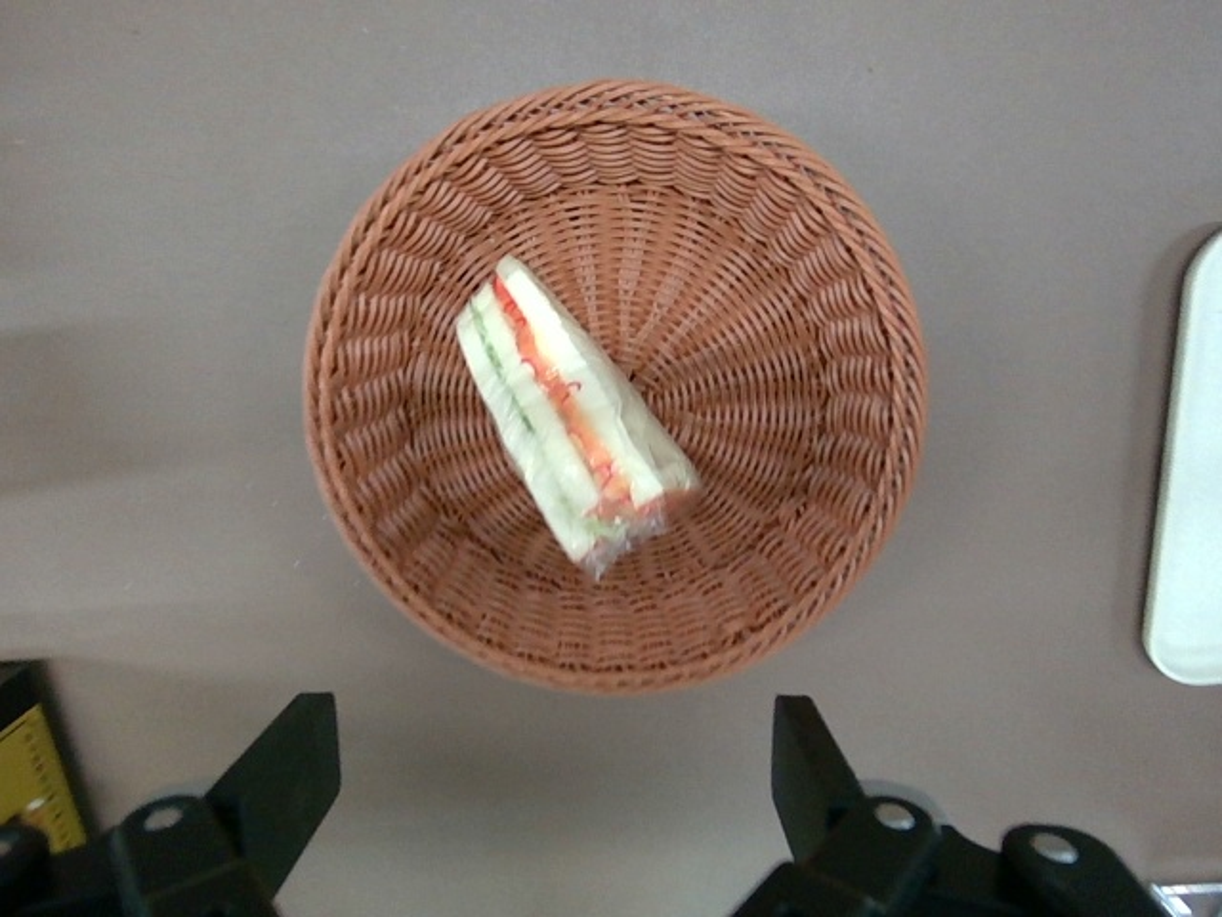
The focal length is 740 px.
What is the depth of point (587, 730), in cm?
46.3
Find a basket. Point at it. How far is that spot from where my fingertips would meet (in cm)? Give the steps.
Where the fingertips would meet: at (561, 705), depth ~ 16.3 cm
Basket: at (802, 306), depth ~ 37.3 cm
Ahead = object depth - fingertip depth = 37.3 - 16.3 = 21.0 cm
Right of the fingertips ~ 10.6 cm
Down from the fingertips ~ -13.4 cm
Straight-line distance = sqrt(ahead**2 + right**2 + down**2) = sqrt(21.0**2 + 10.6**2 + (-13.4)**2) = 27.1 cm
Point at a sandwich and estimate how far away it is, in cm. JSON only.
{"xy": [569, 419], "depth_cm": 30.2}
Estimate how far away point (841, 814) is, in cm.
11.0
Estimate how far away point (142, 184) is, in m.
0.372
